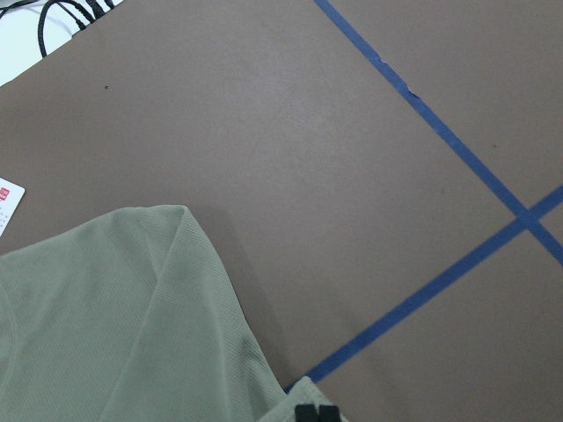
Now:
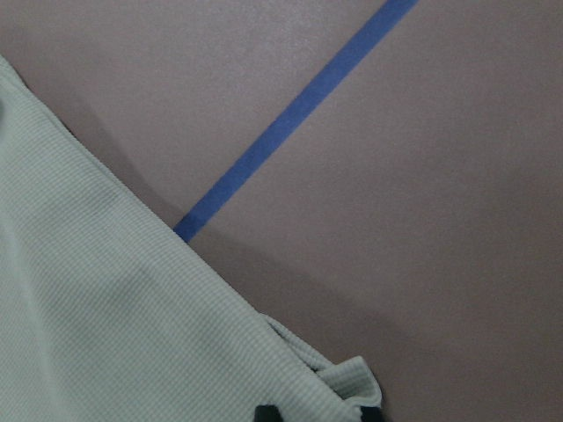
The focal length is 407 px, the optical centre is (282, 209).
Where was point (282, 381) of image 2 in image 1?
out of view
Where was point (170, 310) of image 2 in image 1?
out of view
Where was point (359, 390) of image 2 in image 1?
out of view
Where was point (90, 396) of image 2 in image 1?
out of view
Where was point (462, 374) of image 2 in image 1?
out of view
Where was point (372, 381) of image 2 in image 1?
out of view
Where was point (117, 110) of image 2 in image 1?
[276, 280]
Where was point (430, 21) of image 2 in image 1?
[480, 276]
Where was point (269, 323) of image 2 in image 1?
out of view
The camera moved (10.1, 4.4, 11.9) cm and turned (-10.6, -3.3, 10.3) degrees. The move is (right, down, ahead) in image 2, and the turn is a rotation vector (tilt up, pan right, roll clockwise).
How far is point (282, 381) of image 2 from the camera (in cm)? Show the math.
Match in image 1: out of view, so can't triangulate
Depth: about 15.3 cm
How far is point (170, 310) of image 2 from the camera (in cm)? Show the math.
Match in image 1: out of view, so can't triangulate
Depth: about 17.0 cm
